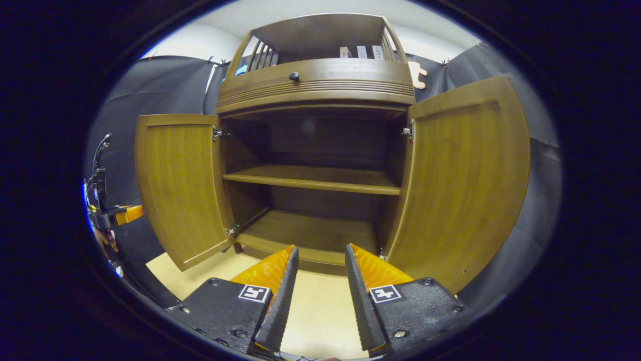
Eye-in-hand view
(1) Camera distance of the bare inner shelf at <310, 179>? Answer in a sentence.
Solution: That's 41.7 cm.
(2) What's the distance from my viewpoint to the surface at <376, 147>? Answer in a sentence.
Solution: The camera is 56.9 cm from the surface at <376, 147>.
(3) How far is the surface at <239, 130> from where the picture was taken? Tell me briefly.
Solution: Estimated at 46.1 cm.
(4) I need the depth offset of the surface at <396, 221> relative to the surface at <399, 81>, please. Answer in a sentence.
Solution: The surface at <396, 221> is farther by 10.7 cm.
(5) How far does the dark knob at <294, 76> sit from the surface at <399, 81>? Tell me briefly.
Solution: Around 23.9 cm.
